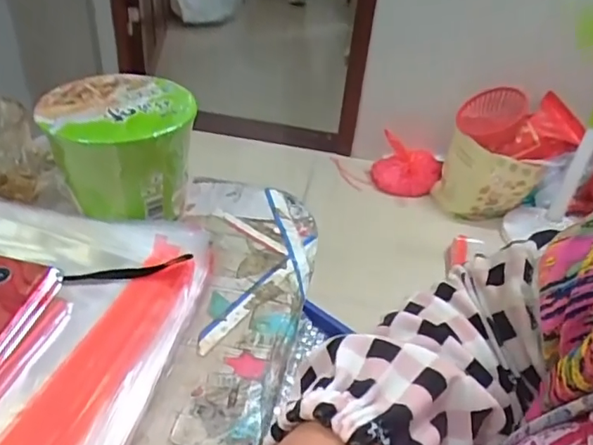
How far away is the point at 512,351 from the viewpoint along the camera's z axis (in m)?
0.286

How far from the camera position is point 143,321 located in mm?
401

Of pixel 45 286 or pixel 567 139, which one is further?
pixel 567 139

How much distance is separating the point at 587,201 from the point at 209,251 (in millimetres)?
1800

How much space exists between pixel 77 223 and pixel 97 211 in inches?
0.80

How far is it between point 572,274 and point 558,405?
0.212 feet

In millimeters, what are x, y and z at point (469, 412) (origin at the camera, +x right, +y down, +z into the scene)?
(79, 87, 247)

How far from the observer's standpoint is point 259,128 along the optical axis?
7.609 feet

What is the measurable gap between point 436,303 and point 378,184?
1.725m

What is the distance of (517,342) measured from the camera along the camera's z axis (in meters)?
0.283

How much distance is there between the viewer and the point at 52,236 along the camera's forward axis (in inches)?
17.96

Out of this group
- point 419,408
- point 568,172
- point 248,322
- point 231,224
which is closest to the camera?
point 419,408

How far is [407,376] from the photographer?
24.5cm

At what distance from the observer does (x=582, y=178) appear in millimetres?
1843

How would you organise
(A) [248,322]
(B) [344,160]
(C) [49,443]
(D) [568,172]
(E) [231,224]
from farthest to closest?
(B) [344,160]
(D) [568,172]
(E) [231,224]
(A) [248,322]
(C) [49,443]

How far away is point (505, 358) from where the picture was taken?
0.951ft

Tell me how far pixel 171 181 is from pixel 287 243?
0.122 meters

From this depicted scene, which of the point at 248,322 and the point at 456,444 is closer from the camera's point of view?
the point at 456,444

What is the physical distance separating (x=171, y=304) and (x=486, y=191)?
5.052ft

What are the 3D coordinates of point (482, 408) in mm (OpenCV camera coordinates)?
(86, 86, 248)

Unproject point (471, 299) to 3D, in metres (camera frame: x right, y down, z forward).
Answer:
(0.099, 0.043, 0.304)

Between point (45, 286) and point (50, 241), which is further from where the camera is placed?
point (50, 241)

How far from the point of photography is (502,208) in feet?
6.024
